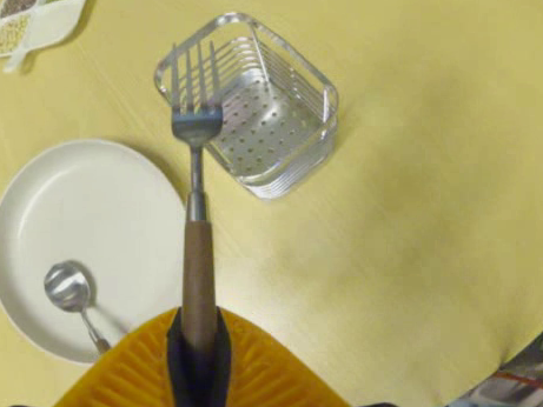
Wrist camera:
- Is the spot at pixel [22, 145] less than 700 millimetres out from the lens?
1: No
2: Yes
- 2
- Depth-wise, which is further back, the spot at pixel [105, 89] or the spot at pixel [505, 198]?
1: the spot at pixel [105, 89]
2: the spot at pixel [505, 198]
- 1
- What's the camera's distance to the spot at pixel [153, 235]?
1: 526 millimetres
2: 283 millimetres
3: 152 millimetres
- 2
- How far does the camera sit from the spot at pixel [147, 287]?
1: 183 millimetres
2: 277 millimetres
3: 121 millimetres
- 2
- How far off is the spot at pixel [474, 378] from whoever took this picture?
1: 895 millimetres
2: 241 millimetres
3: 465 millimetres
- 2
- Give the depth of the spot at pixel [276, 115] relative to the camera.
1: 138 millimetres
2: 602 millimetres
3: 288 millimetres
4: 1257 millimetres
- 3
